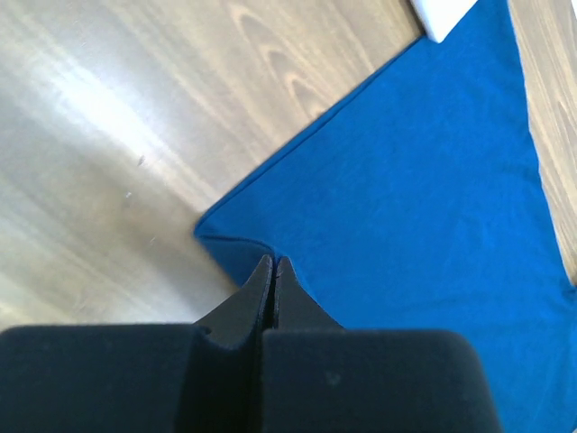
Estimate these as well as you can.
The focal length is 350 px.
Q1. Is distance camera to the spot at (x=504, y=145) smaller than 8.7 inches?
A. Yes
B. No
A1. B

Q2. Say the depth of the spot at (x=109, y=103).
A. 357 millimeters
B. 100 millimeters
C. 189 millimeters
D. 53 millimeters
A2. C

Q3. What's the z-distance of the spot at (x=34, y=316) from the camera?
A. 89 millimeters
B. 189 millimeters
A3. B

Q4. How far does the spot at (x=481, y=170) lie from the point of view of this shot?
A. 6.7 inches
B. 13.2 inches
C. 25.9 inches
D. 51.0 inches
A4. B

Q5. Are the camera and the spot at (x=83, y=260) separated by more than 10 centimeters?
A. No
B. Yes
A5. B

